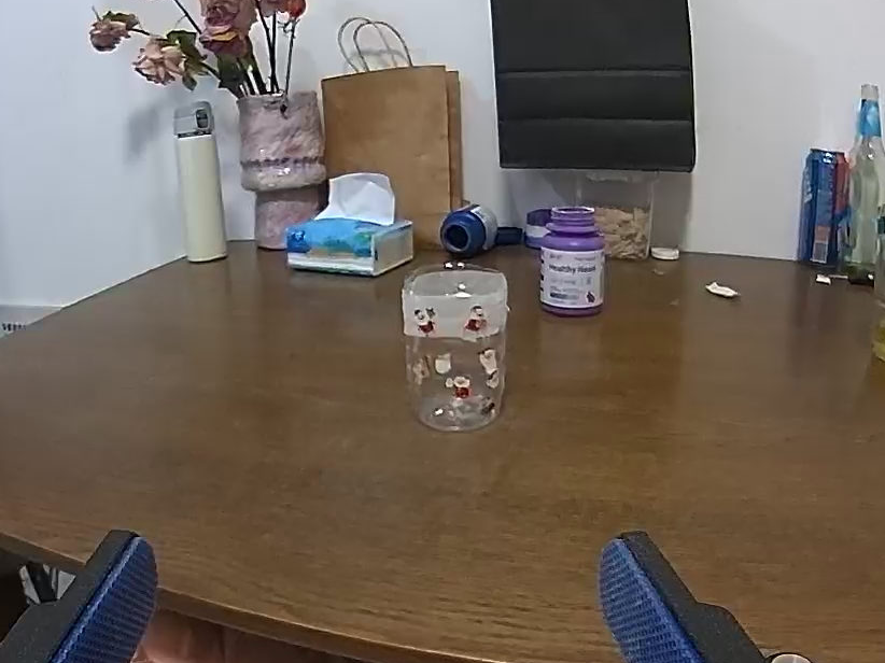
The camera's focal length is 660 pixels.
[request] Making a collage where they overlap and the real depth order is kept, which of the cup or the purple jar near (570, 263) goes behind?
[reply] the purple jar
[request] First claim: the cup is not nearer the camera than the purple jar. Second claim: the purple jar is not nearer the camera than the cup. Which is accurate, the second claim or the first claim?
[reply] the second claim
